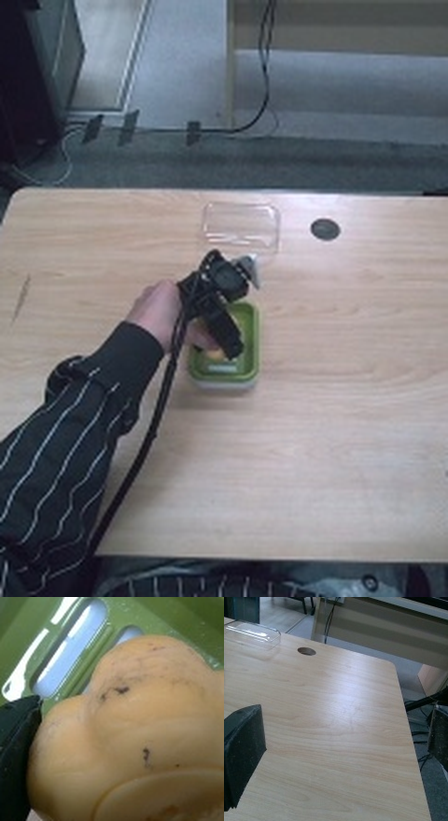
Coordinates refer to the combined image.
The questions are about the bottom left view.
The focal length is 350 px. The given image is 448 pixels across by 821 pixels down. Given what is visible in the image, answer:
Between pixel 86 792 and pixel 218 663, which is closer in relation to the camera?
pixel 86 792

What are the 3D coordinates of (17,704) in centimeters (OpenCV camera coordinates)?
(-2.4, -0.1, 9.0)

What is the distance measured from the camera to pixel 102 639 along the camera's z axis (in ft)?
0.435

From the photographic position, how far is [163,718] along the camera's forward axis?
2.28 inches

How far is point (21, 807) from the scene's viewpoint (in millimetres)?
77

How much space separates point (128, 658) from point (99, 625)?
7.0 cm

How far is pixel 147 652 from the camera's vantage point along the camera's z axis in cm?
6.6

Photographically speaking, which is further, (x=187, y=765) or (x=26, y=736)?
(x=26, y=736)

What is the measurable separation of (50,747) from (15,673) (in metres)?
0.071

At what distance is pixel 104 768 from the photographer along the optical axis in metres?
0.063

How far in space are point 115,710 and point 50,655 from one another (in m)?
0.080

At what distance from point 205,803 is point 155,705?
0.022m

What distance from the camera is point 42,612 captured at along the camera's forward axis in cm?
12.7

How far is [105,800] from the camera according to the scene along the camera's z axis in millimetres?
64

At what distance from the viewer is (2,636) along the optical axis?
0.124 m

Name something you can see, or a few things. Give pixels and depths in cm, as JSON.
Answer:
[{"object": "lumpy orange-yellow soap bar", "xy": [166, 755], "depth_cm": 5.9}]

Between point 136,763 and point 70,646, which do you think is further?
point 70,646

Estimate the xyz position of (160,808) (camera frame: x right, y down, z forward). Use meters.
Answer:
(0.009, 0.018, 0.064)
